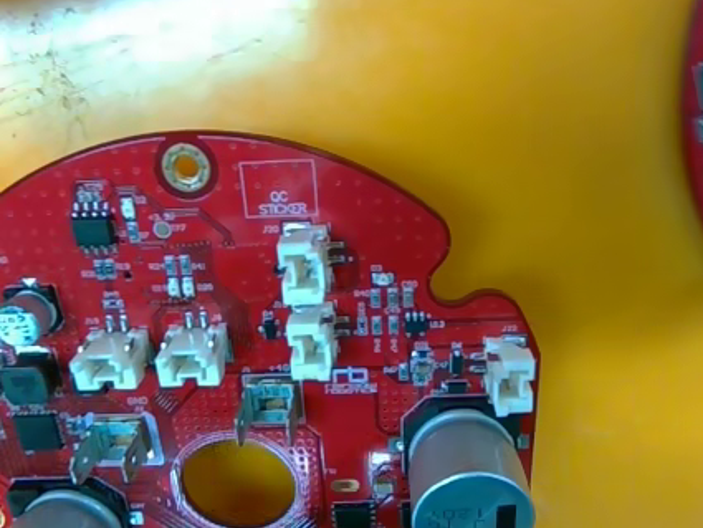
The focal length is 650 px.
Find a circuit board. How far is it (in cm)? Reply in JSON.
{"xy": [153, 305], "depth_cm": 9.6}
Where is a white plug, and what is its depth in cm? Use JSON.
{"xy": [511, 376], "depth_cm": 9.7}
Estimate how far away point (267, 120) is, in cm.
9.7
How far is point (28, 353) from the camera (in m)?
0.099
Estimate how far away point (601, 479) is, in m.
0.120
